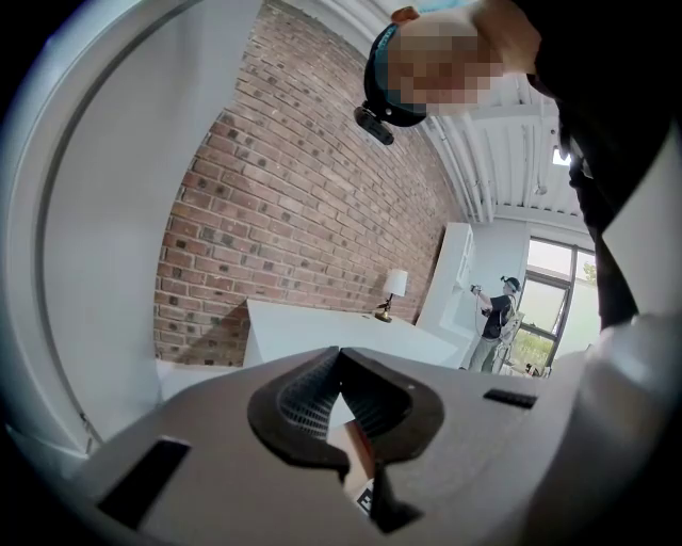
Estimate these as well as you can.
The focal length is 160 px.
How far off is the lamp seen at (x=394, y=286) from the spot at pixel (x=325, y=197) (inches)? 29 in
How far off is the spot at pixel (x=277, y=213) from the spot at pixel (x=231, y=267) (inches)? 12 in
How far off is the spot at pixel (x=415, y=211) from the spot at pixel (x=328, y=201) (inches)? 36 in
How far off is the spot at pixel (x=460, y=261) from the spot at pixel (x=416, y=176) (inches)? 41 in
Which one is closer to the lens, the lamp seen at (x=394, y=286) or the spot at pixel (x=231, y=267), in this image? the spot at pixel (x=231, y=267)
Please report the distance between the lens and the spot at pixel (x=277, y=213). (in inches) 26 in
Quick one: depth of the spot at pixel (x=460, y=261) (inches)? 60 in
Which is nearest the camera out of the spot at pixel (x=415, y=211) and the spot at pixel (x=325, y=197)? the spot at pixel (x=325, y=197)
